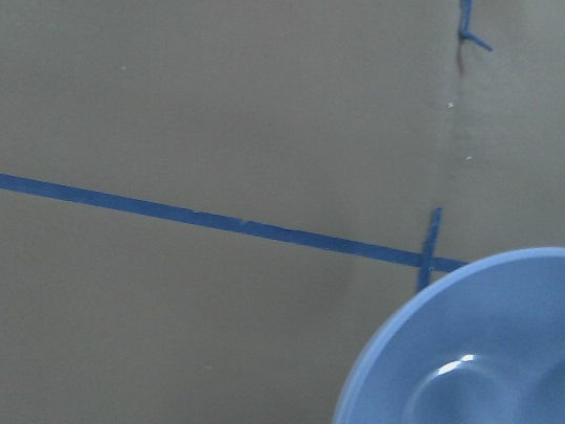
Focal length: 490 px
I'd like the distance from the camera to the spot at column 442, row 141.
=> approx. 13.8 in
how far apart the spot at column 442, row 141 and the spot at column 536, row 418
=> approx. 8.0 in
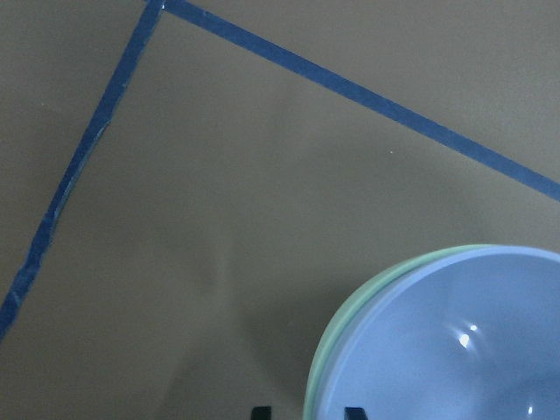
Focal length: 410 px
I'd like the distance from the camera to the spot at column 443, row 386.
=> approx. 8.3 in
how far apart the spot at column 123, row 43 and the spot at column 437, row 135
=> approx. 7.3 in
